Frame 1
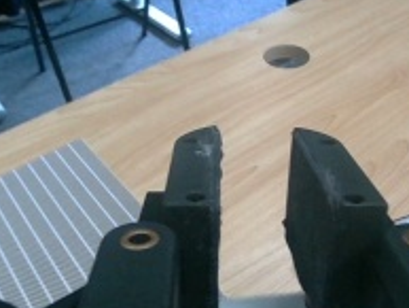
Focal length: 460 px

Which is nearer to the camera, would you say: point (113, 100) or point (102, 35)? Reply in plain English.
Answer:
That would be point (113, 100).
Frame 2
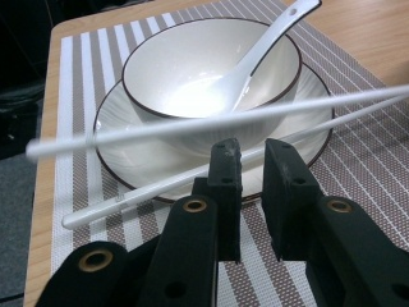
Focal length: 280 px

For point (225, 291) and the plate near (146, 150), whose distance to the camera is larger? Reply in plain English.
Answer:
That's the plate near (146, 150).
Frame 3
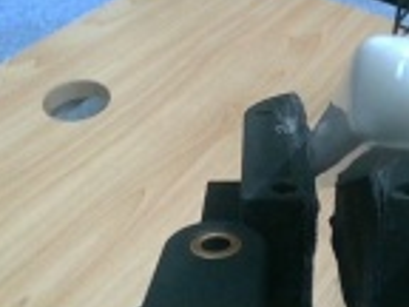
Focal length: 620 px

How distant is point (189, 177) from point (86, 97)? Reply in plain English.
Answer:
Around 118 mm, point to point.
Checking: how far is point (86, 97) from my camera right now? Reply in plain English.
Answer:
About 477 mm.
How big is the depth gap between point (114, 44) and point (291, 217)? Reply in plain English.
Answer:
Point (114, 44) sits 452 mm further back.
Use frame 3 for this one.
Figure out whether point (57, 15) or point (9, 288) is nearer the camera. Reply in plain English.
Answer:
Point (9, 288), I think.
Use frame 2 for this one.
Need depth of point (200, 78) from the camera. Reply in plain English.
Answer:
Close to 226 mm.
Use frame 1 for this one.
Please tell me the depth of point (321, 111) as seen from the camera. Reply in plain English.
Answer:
425 mm or so.
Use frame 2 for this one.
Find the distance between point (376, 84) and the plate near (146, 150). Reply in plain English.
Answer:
That's roughly 219 mm.
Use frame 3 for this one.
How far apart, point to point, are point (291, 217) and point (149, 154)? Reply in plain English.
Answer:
They're about 354 mm apart.
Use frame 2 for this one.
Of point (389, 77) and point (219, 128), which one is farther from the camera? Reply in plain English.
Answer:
My answer is point (389, 77).
